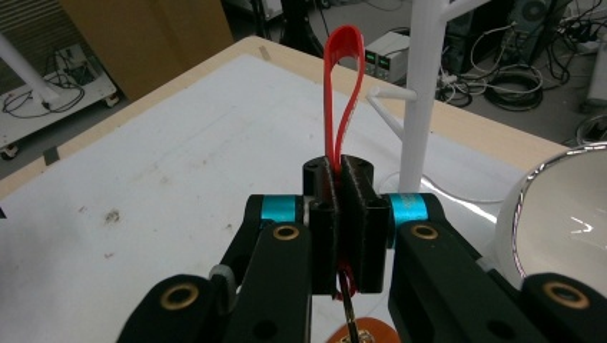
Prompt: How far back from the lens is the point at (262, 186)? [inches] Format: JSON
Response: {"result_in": 14.3}

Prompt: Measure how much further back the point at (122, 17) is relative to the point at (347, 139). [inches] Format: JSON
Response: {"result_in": 44.4}

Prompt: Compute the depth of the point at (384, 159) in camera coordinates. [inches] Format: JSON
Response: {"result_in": 14.0}

